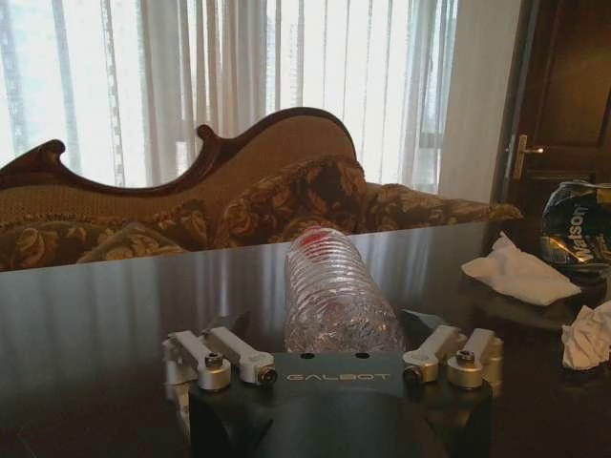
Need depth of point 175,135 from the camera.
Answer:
About 82.4 in
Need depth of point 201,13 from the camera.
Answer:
About 79.9 in
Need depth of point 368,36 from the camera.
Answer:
About 101.0 in
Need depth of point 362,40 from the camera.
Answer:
About 100.4 in
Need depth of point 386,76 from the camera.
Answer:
About 106.4 in
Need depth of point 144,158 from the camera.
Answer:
About 80.3 in
